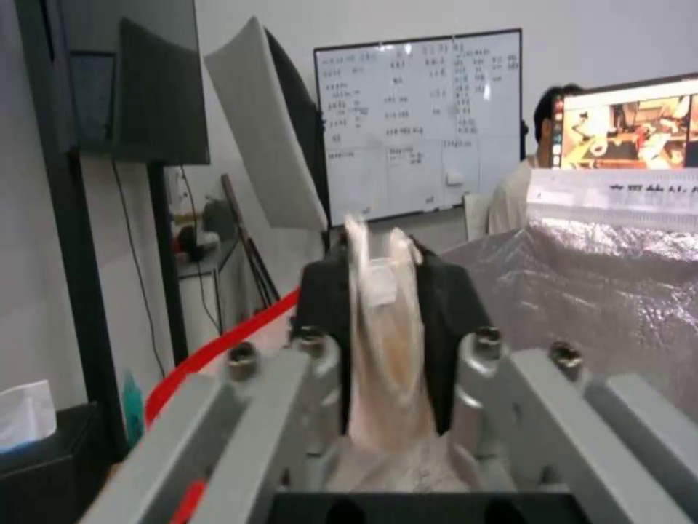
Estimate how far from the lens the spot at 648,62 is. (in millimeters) 2888 millimeters from the camera.
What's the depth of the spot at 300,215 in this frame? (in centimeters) Maybe 175.2 centimeters.
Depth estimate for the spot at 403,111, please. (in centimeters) 271.0 centimeters.
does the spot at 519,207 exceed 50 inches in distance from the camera Yes
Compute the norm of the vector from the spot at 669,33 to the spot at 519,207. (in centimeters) Roughly 241.6 centimeters.
